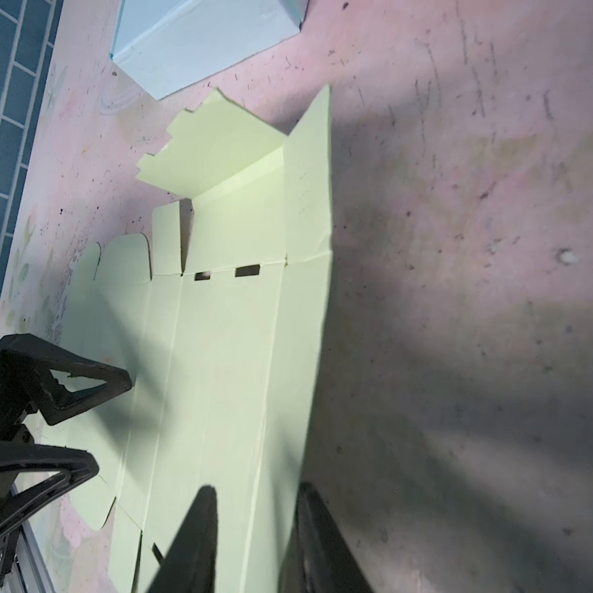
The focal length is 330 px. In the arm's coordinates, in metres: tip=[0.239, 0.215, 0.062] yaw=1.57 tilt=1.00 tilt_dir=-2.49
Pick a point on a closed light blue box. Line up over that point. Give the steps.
Closed light blue box: at (205, 46)
Where the gripper would land: (336, 475)
Offset right in the image ≈ -0.059 m
Offset up in the image ≈ 0.229 m
Image right, in the arm's axes = (cos(yaw), sin(yaw)) = (cos(1.57), sin(1.57)) = (0.001, 1.000)
Image up, in the arm's axes = (-sin(yaw), cos(yaw)) = (-1.000, 0.001)
Move = offset right * image right + offset up * image up = -0.059 * (0.001, 1.000) + 0.229 * (-1.000, 0.001) = (-0.229, -0.059) m
Target = tip + move = (0.239, 0.215) + (-0.229, -0.059) = (0.010, 0.156) m
Distance to move = sqrt((-0.229)^2 + (-0.059)^2) = 0.236 m
Lined up already (within 0.02 m)? 0.236 >= 0.02, so no
